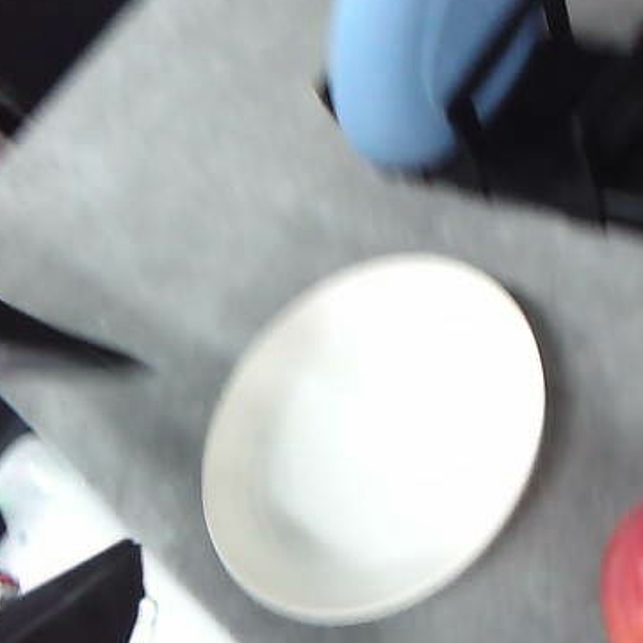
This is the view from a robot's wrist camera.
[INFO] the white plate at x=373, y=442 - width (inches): 8
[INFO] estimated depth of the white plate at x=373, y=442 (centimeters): 43
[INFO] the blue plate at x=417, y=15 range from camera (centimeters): 37
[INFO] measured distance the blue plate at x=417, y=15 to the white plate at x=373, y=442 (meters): 0.21
